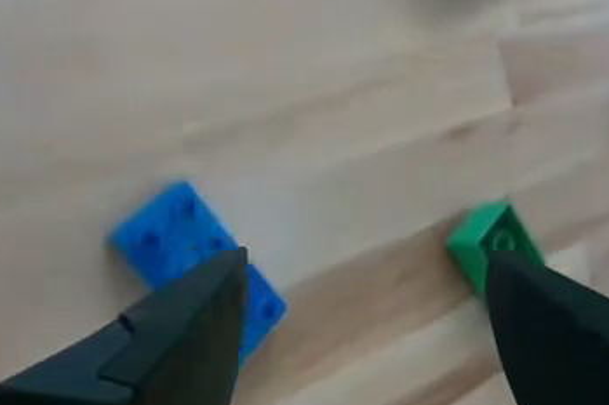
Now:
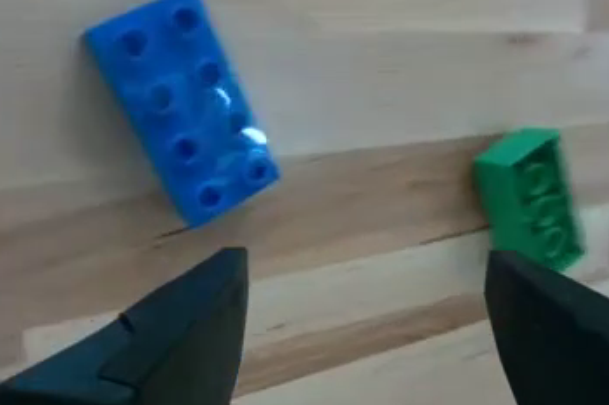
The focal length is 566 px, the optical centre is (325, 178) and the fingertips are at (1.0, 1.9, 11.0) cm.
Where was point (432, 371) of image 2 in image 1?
out of view
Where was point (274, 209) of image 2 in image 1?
[288, 335]
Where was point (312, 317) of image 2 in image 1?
out of view
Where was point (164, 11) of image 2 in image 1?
[169, 207]
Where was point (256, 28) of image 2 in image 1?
[240, 191]
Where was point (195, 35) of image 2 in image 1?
[197, 219]
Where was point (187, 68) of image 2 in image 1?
[194, 245]
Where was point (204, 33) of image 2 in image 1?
[203, 216]
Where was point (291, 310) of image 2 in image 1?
out of view
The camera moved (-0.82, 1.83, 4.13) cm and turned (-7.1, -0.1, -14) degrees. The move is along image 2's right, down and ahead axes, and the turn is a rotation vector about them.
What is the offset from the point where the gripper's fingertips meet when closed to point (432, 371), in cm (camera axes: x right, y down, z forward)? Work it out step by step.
Same point in image 1: out of view, so can't triangulate
Depth ≈ 25.7 cm
Right of the camera = (x − centre x) × depth ÷ focal length = (432 − 325) × 25.7 ÷ 566 = 4.9 cm
Down from the camera = (y − centre y) × depth ÷ focal length = (371 − 178) × 25.7 ÷ 566 = 8.8 cm
From the fingertips = (right, down, depth) − fingertips = (4.9, 8.8, 25.7) − (1.0, 1.9, 11.0) = (3.9, 6.9, 14.7) cm
Between the fingers? no
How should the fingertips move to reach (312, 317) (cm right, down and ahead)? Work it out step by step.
Same point in image 1: out of view, so can't triangulate
Depth ≈ 22.1 cm
Right of the camera = (x − centre x) × depth ÷ focal length = (312 − 325) × 22.1 ÷ 566 = -0.5 cm
Down from the camera = (y − centre y) × depth ÷ focal length = (317 − 178) × 22.1 ÷ 566 = 5.4 cm
From the fingertips = (right, down, depth) − fingertips = (-0.5, 5.4, 22.1) − (1.0, 1.9, 11.0) = (-1.5, 3.5, 11.1) cm
Between the fingers? no
